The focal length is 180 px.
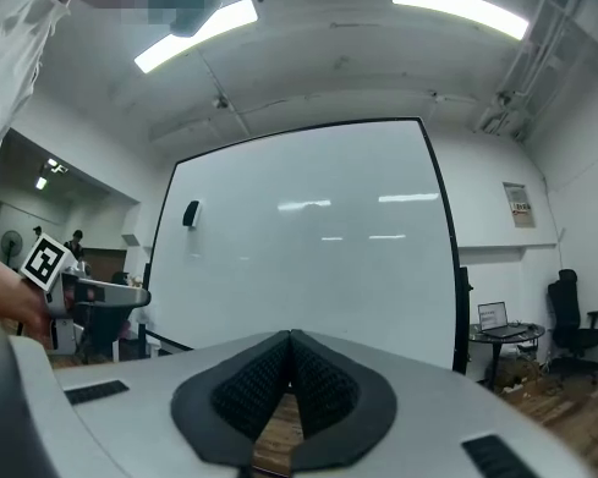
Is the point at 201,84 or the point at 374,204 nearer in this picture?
the point at 374,204

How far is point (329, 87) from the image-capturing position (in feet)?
6.117

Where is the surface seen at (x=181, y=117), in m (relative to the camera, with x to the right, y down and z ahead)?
(-1.761, -1.856, 2.201)

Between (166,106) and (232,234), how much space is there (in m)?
2.848

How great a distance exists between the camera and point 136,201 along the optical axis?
2393mm

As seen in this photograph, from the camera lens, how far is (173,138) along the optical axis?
8.108ft

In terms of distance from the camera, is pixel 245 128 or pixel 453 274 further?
pixel 245 128

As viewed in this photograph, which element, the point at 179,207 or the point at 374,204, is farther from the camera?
the point at 179,207

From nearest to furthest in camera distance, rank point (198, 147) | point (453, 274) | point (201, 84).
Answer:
point (453, 274), point (201, 84), point (198, 147)

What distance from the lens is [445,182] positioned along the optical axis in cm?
176.2

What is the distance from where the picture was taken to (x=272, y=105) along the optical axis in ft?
6.617

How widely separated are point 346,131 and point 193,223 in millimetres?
741

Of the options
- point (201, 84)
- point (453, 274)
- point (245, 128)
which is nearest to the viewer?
point (453, 274)

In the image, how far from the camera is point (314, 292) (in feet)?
1.771

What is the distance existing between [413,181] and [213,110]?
2.758 m

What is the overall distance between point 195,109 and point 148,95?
73.8 cm

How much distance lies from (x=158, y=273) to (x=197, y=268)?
0.255 metres

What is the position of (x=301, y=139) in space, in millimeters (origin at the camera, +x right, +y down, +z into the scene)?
(13, -412, 713)

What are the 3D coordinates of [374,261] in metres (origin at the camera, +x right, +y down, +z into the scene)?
(0.224, 0.065, 0.525)

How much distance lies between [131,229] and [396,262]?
3.538 meters

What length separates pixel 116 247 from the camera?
236.9 centimetres

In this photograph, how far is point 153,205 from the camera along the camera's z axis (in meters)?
2.655

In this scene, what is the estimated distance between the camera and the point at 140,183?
2409 millimetres
